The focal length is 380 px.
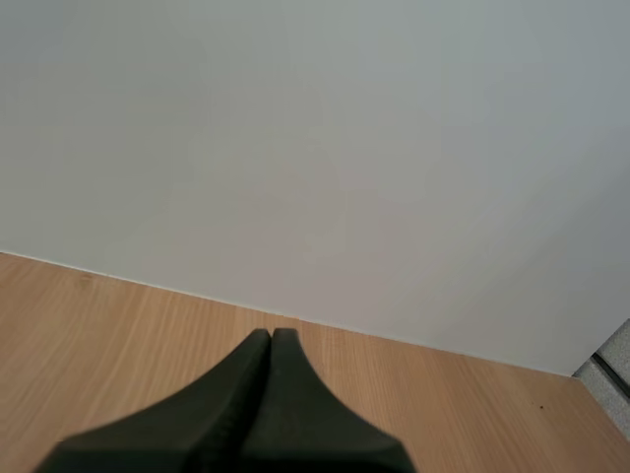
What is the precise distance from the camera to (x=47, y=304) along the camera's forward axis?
0.292m

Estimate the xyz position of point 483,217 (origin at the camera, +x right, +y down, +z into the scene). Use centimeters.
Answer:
(14.7, -2.0, 33.6)

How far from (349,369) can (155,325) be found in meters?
0.174

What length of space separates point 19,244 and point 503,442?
1.495ft

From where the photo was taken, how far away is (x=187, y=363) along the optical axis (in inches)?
11.57

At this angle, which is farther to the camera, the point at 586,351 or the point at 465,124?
the point at 586,351

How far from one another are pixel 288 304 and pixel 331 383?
0.085m

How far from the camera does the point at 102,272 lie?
336 mm

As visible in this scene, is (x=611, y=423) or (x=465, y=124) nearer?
(x=465, y=124)

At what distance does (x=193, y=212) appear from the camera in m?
0.311

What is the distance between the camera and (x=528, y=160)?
0.309 m

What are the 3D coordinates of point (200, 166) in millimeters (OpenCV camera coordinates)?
(-89, -57, 290)

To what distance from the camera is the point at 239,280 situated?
35.1 cm

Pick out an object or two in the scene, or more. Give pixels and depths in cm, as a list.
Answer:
- bench (99, 326): 29.2 cm

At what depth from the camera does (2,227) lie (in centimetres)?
30.7

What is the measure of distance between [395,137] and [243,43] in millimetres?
126

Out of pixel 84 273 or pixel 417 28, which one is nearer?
pixel 417 28

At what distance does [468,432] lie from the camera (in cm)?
33.6
